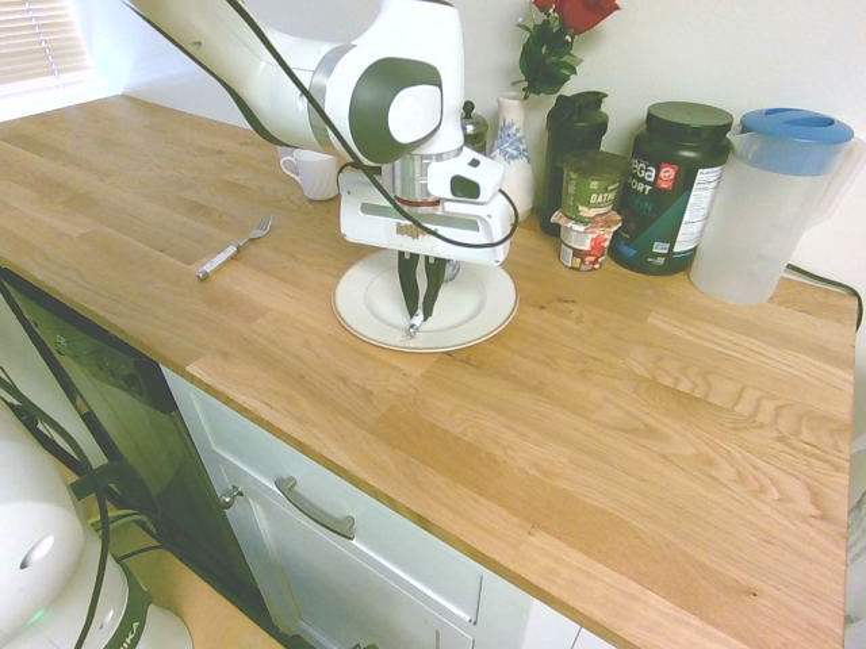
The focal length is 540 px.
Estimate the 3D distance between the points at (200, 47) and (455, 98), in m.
0.222
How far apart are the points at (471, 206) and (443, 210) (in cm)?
3.9
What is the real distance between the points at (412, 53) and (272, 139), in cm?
15.7
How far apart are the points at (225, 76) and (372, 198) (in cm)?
19.7
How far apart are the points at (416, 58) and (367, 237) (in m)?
0.228
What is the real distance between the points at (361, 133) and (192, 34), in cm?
13.9
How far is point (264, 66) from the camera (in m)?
0.457
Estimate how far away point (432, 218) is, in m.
0.588
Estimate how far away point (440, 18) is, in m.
0.462
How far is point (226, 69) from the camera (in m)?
0.435
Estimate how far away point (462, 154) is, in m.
0.554
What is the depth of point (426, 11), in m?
0.455
